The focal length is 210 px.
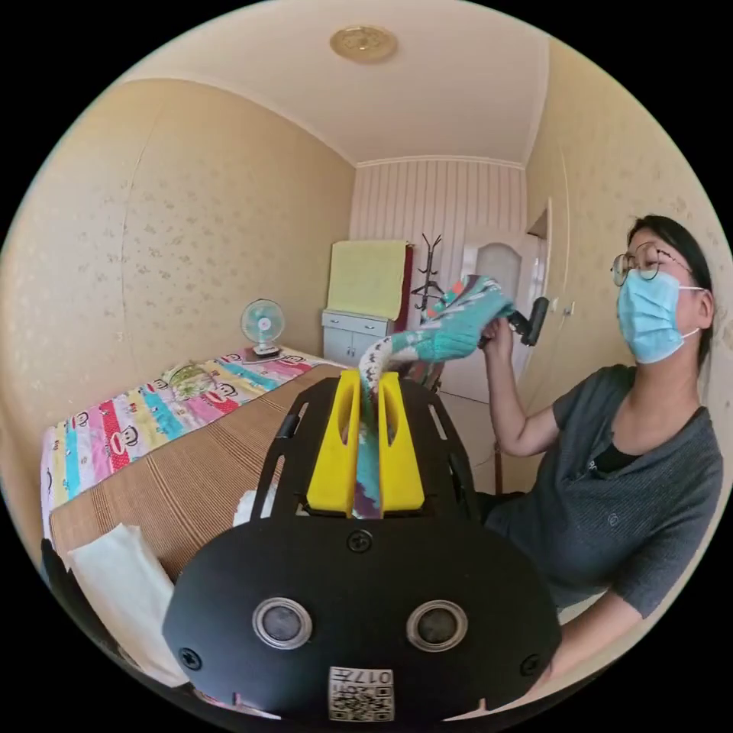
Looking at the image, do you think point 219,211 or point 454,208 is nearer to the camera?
point 219,211

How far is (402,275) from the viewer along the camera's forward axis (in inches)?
102.29

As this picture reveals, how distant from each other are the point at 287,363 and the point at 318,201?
2.25 m

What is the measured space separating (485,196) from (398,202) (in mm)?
1286

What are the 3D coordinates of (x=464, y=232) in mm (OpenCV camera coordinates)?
(1296, -1927, 2401)

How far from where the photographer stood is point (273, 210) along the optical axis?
71.70 inches

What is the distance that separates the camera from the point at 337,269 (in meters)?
2.92

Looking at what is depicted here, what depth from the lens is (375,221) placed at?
283.6cm

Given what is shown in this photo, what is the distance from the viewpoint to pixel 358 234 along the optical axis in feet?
9.87

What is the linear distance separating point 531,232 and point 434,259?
1.45 meters

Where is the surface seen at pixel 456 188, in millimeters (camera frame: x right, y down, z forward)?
(1225, -2603, 2196)

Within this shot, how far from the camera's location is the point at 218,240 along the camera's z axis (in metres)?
1.47

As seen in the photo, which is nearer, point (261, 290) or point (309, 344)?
point (261, 290)

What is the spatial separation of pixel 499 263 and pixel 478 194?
1064mm

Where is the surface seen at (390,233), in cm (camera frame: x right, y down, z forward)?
(30.9, -209.7, 281.2)

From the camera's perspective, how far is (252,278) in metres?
1.95

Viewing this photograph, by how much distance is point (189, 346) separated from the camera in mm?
1554

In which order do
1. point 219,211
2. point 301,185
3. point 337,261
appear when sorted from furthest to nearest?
point 337,261
point 301,185
point 219,211

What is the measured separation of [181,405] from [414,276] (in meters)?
3.06

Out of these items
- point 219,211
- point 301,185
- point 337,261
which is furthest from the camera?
point 337,261

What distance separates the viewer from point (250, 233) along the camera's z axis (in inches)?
67.74

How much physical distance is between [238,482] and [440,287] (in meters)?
3.04
